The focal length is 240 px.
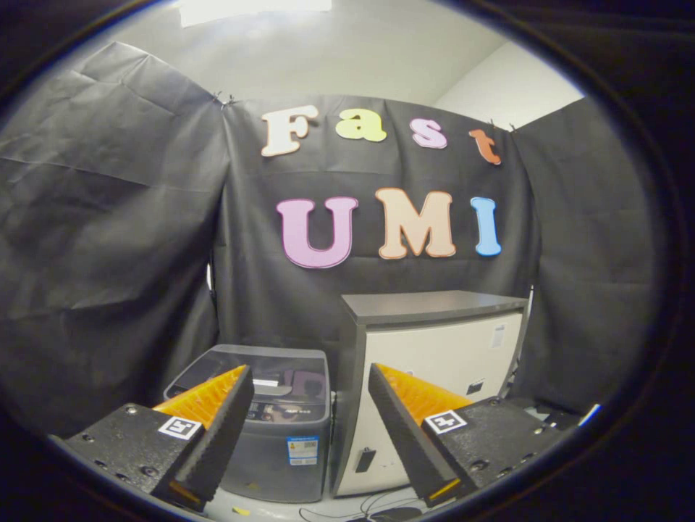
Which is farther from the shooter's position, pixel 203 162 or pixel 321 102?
pixel 321 102

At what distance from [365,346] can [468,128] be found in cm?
129.5

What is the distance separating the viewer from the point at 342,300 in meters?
0.572

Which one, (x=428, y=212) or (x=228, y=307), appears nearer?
(x=228, y=307)

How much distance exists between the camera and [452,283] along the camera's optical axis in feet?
2.929

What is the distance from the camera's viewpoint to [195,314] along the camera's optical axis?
26.23 inches

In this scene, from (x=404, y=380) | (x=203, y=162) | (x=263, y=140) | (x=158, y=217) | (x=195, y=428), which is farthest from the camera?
(x=263, y=140)

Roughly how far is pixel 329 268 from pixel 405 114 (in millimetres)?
943

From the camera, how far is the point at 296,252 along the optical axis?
870mm

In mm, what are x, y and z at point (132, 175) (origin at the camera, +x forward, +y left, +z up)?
(389, 549, 274)

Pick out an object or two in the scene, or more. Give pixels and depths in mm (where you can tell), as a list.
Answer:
- taller cabinet (439, 362): 345 mm
- washing machine (279, 428): 309 mm
- pale floor (294, 510)

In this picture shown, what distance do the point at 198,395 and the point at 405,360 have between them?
0.322 metres

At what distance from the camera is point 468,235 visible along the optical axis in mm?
890

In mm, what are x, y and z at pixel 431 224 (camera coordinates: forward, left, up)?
(871, -326, 162)

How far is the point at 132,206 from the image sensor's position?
40.4 centimetres

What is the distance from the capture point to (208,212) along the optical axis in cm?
70.5

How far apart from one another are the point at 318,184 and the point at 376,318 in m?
0.693

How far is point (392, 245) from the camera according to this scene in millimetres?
854
